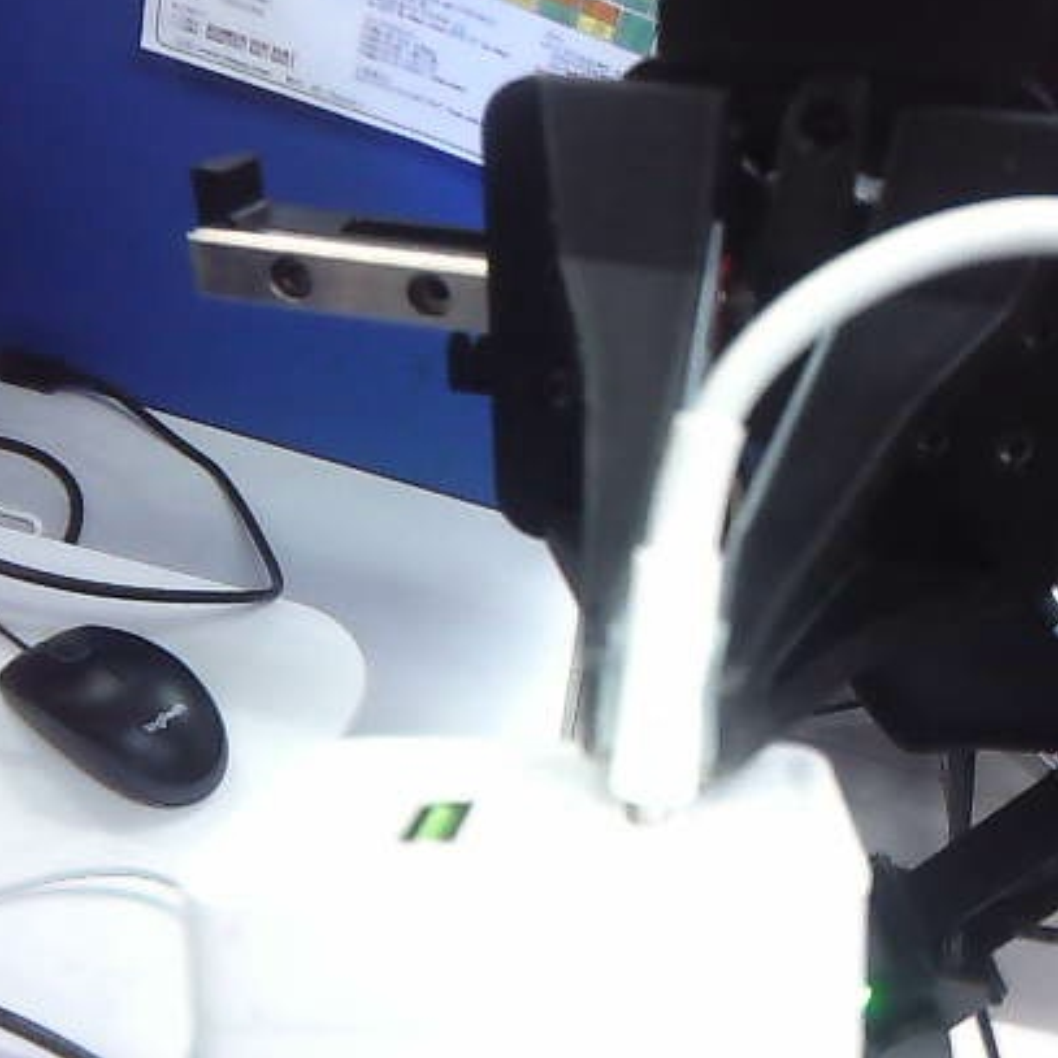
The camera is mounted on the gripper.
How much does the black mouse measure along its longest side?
10.3 centimetres
